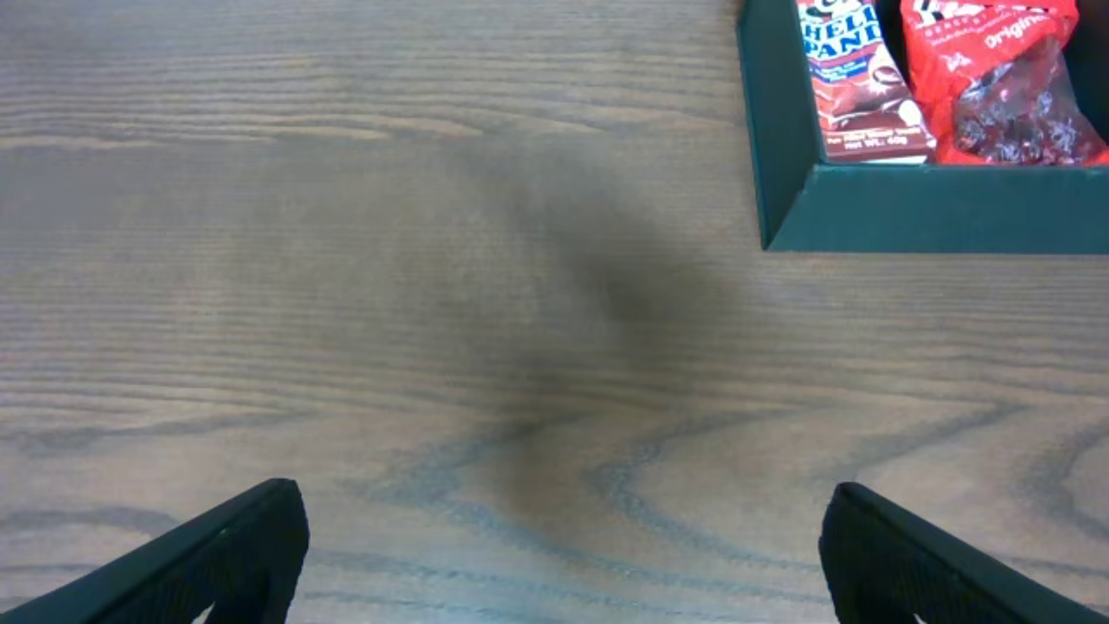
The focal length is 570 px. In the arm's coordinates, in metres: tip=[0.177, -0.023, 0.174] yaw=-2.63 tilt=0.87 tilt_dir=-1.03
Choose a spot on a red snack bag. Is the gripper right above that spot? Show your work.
Red snack bag: pixel (988, 68)
Going straight down, the gripper lands at: (570, 542)
Gap right in the picture ≈ 0.236 m
Gap up in the picture ≈ 0.246 m
Picture right, in the arm's axes = (cos(yaw), sin(yaw)) = (cos(-2.63), sin(-2.63)) = (-0.872, -0.490)
Picture up, in the arm's axes = (-sin(yaw), cos(yaw)) = (0.490, -0.872)
Move = gap right · picture right + gap up · picture up = 0.236 · (-0.872, -0.490) + 0.246 · (0.490, -0.872) = (-0.085, -0.330) m
New position = tip + move = (0.177, -0.023) + (-0.085, -0.330) = (0.092, -0.353) m
Distance to move = √((-0.085)² + (-0.330)²) = 0.341 m
Lined up (within 0.02 m)? 0.341 ≥ 0.02, so no
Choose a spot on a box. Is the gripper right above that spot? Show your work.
Box: pixel (837, 207)
Going straight down, the gripper lands at: (570, 542)
Gap right in the picture ≈ 0.131 m
Gap up in the picture ≈ 0.150 m
Picture right, in the arm's axes = (cos(yaw), sin(yaw)) = (cos(-2.63), sin(-2.63)) = (-0.872, -0.490)
Picture up, in the arm's axes = (-sin(yaw), cos(yaw)) = (0.490, -0.872)
Move = gap right · picture right + gap up · picture up = 0.131 · (-0.872, -0.490) + 0.150 · (0.490, -0.872) = (-0.041, -0.195) m
New position = tip + move = (0.177, -0.023) + (-0.041, -0.195) = (0.136, -0.218) m
Distance to move = √((-0.041)² + (-0.195)²) = 0.199 m
Lined up (within 0.02 m)? 0.199 ≥ 0.02, so no
